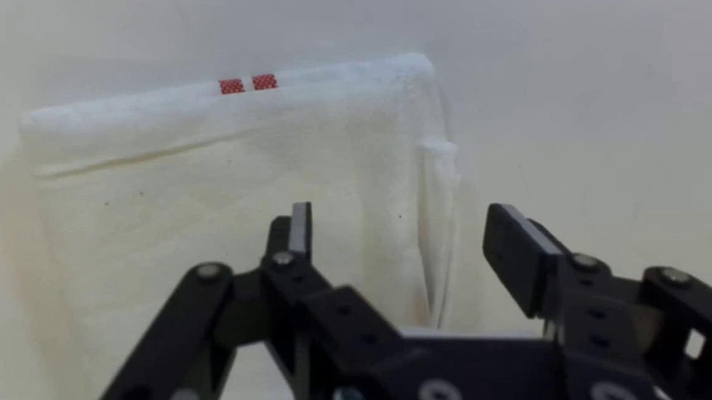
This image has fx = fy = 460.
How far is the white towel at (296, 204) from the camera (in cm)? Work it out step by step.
Real size: about 18.2 cm
Endpoints: (53, 253), (456, 173)
Apparent size = sqrt((456 - 53)^2 + (253 - 173)^2) = 411 px
Distance = focal length * real size / apparent size = 460 * 18.2 / 411 = 20.4 cm
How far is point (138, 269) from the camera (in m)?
0.205
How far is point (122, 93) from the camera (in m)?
0.189
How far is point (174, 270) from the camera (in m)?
0.206
